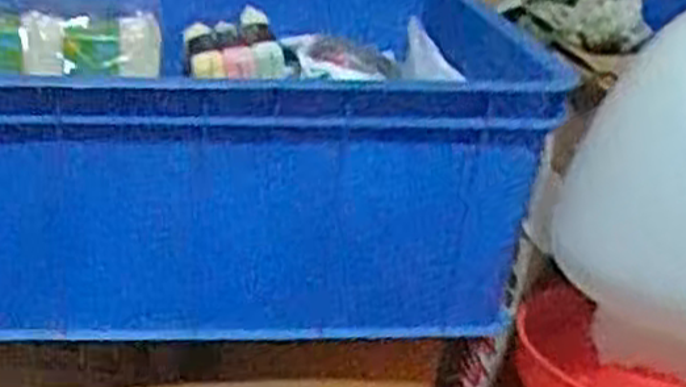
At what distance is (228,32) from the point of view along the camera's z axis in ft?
3.463

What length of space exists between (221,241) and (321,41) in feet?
1.050

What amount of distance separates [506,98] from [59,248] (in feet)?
1.256

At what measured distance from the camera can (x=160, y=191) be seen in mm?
796

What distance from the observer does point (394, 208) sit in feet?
2.777

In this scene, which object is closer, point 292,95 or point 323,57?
point 292,95

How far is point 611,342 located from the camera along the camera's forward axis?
0.842 metres

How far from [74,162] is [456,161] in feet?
1.031

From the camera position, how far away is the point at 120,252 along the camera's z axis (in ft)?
2.650

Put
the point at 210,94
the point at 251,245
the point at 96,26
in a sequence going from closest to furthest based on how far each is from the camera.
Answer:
the point at 210,94
the point at 251,245
the point at 96,26

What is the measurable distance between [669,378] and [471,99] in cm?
27.6

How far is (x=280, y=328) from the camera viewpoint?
0.866 meters

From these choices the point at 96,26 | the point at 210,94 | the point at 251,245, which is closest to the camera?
the point at 210,94

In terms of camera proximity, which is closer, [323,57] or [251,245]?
[251,245]

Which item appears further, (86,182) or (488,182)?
(488,182)

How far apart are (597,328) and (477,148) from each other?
18.2cm

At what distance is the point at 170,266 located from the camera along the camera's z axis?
0.826 meters

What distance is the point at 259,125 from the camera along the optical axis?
77.8 cm

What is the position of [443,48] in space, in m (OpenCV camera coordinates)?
(0.106, -0.157, 1.122)

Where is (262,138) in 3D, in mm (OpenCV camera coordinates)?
(-66, -44, 788)

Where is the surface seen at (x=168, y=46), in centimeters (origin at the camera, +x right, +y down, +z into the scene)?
(-19.0, -15.9, 106.2)

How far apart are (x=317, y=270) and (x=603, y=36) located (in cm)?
38.0

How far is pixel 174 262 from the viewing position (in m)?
0.827
